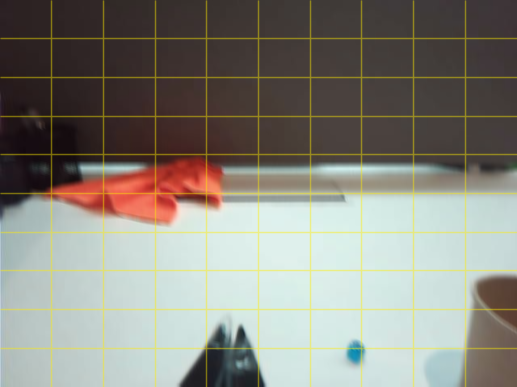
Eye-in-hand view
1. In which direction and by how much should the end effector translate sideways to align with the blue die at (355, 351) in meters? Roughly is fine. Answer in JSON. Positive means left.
{"left_m": -0.08}
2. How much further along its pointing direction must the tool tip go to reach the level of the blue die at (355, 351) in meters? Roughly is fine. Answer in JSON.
{"result_m": 0.14}
